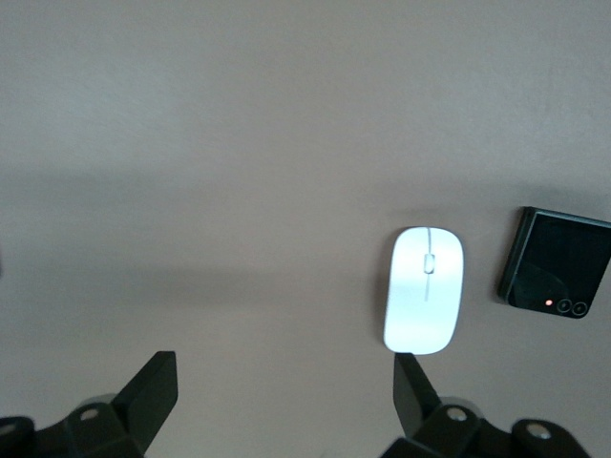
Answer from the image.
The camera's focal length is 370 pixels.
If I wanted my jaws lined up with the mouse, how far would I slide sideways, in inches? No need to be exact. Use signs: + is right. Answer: 4
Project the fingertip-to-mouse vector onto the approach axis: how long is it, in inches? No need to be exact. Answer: 5
